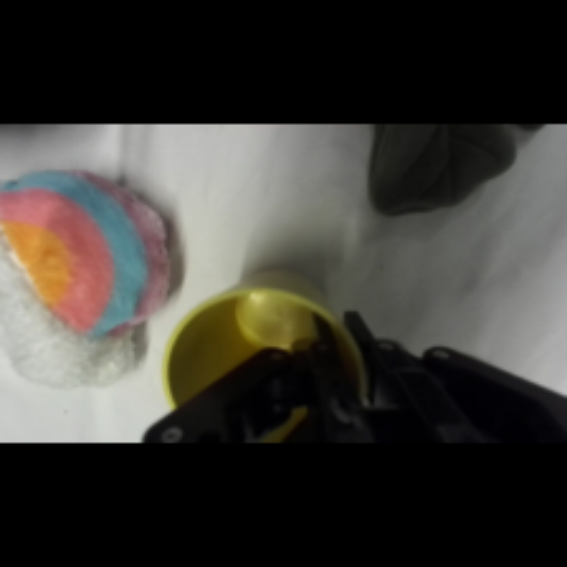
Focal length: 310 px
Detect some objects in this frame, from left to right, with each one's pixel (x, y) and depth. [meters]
rainbow plush toy: [84, 261]; 0.144 m
dark gray cloth: [413, 165]; 0.138 m

